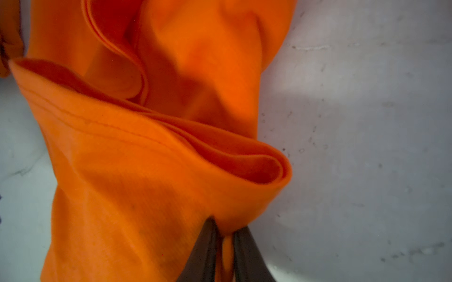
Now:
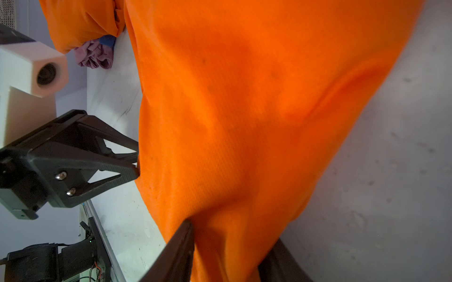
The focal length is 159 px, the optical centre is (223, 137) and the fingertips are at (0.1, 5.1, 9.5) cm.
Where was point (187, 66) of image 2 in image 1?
[117, 208]
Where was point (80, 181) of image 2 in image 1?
out of view
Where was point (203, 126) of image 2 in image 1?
[137, 257]
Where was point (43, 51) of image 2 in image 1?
out of view
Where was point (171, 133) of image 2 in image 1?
[102, 251]
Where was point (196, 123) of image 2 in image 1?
[130, 251]
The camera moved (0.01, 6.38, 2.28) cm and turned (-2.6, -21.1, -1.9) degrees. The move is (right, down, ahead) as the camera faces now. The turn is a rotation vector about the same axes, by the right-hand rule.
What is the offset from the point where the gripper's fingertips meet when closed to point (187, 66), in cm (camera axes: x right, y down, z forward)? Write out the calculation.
In image 1: (117, 208)
Lens distortion: small, but non-square pixels can throw off triangulation
Depth by eye ≈ 7.8 cm
Right of the camera ≈ -1.7 cm
Down from the camera ≈ -3.3 cm
From the fingertips = (right, down, depth) - fingertips = (-1.7, -3.3, 7.8) - (0.1, 5.1, 9.5) = (-1.8, -8.4, -1.7) cm
Between the fingers? no
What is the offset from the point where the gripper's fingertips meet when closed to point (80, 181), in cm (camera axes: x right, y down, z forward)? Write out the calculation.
In image 1: out of view, so can't triangulate
Depth by eye ≈ 16.4 cm
Right of the camera ≈ -14.8 cm
Down from the camera ≈ 4.3 cm
From the fingertips = (right, down, depth) - fingertips = (-14.8, 4.3, 16.4) - (0.1, 5.1, 9.5) = (-14.9, -0.8, 6.9) cm
Between the fingers? no
